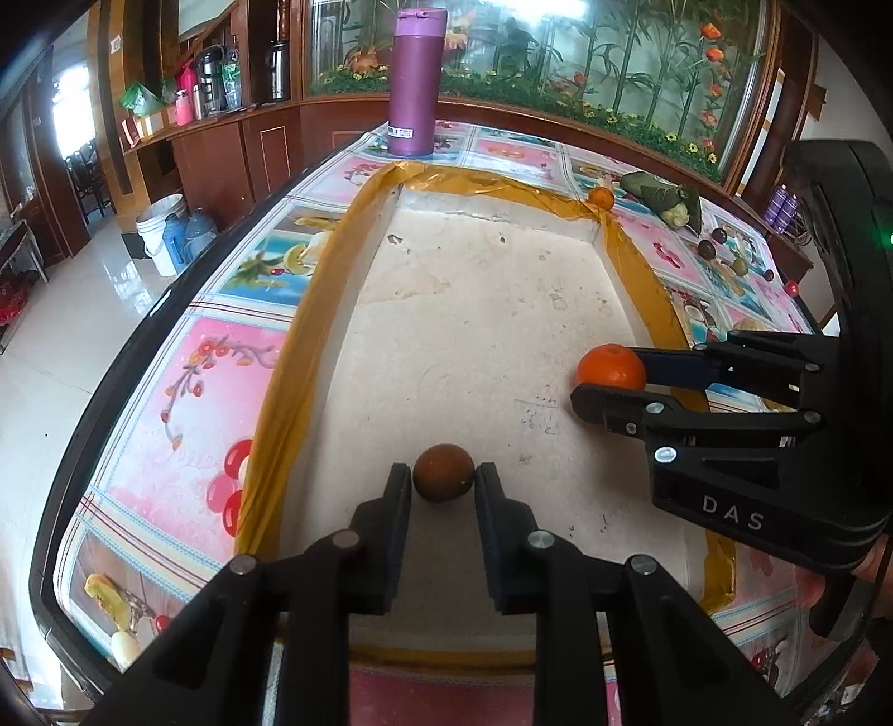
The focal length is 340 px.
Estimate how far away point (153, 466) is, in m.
0.121
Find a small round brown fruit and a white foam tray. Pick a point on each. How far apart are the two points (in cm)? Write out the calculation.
Small round brown fruit: at (444, 472), depth ≈ 11.4 cm
White foam tray: at (475, 313), depth ≈ 19.6 cm
Difference in the image plane ≈ 7.4 cm
Depth difference = 19.6 - 11.4 = 8.2 cm
Distance = √(difference in the image plane² + depth difference²) = √(7.4² + 8.2²) = 11.0 cm
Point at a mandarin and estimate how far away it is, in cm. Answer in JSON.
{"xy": [611, 366], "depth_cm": 14.3}
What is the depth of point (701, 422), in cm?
8.5
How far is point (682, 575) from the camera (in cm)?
11.5
